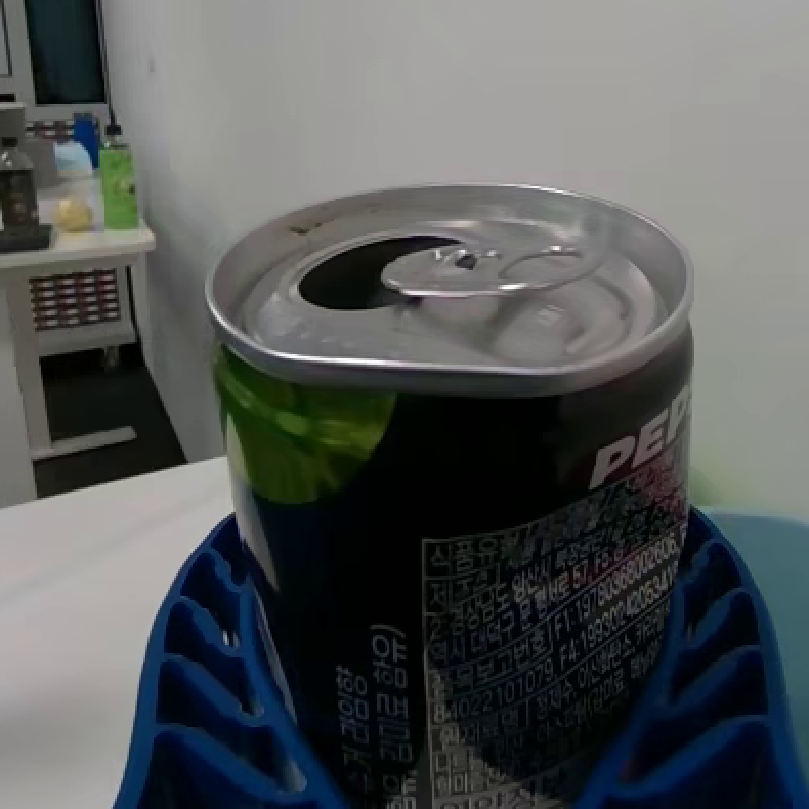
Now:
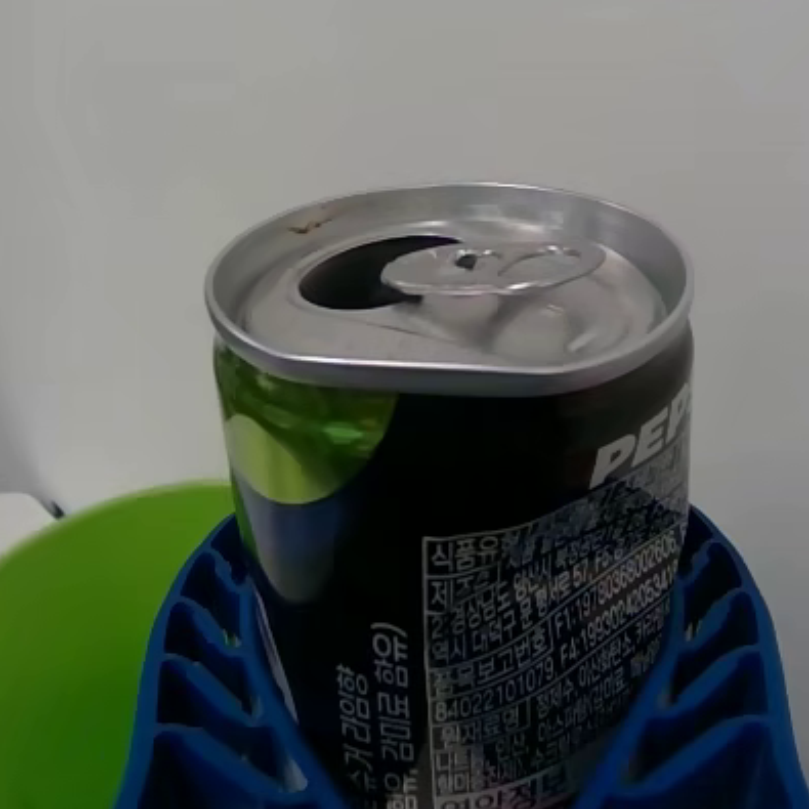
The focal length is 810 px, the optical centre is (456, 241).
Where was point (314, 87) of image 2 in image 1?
[648, 118]
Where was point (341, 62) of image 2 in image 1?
[669, 102]
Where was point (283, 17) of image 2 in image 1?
[629, 72]
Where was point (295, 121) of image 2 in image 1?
[632, 142]
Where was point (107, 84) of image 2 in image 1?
[483, 117]
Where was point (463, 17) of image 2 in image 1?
[760, 73]
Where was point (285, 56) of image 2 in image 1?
[628, 98]
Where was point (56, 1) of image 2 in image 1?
[449, 58]
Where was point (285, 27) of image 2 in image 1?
[630, 79]
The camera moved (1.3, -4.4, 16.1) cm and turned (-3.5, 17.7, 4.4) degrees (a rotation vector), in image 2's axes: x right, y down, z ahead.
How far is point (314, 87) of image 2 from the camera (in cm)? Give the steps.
Same point in image 1: (648, 118)
Lens distortion: small
Without the rotation = (648, 118) rotated by (3.5, -17.7, -4.4) degrees = (383, 65)
Parallax in x = 383 − 314 = 69 px
Pixels from centre = 383 − 456 = -73 px
Depth = (focal length × move right − pixels from centre × move ahead) / parallax = (810 × 1.3 − (-73) × 16.1) / 69 = (1053 − (-1175.3)) / 69 = 2228.3 / 69 = 32.3 cm
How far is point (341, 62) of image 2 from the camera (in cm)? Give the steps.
Same point in image 1: (669, 102)
Lens distortion: small
Without the rotation = (669, 102) rotated by (3.5, -17.7, -4.4) degrees = (402, 49)
Parallax in x = 402 − 341 = 61 px
Pixels from centre = 402 − 456 = -54 px
Depth = (focal length × move right − pixels from centre × move ahead) / parallax = (810 × 1.3 − (-54) × 16.1) / 61 = (1053 − (-869.4)) / 61 = 1922.4 / 61 = 31.5 cm
